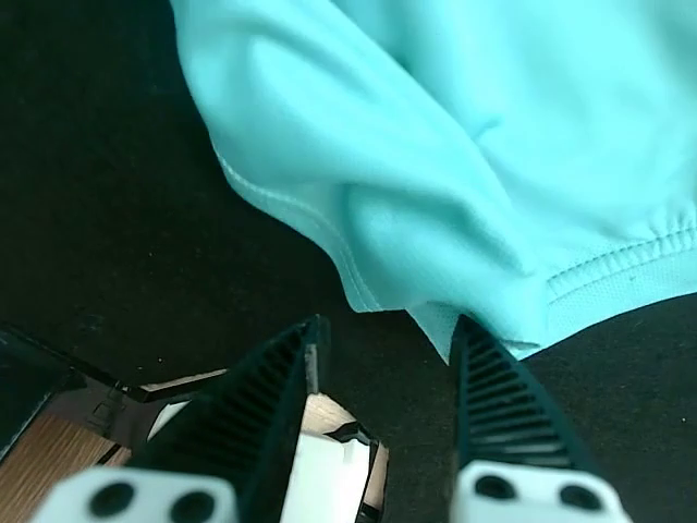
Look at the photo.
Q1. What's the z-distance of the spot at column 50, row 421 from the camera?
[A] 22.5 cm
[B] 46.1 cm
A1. A

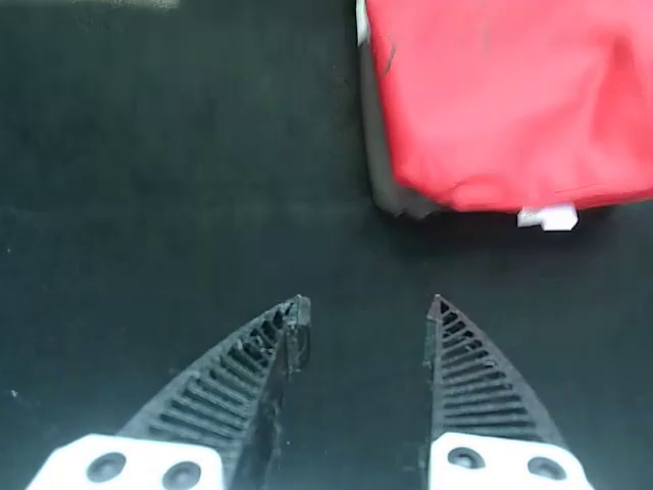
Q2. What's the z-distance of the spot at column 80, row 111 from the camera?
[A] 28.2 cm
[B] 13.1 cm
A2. A

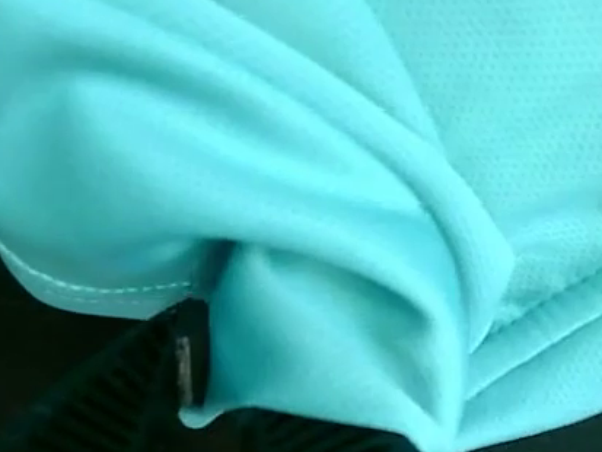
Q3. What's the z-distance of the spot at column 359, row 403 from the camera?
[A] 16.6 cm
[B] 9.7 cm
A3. B

